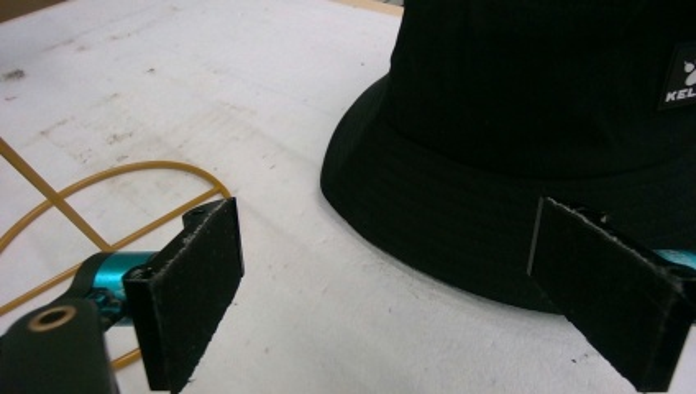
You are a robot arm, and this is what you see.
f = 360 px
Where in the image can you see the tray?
I can't tell, because I don't see any tray.
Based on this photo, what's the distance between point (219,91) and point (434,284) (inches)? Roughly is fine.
10 inches
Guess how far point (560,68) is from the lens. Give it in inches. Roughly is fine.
6 inches
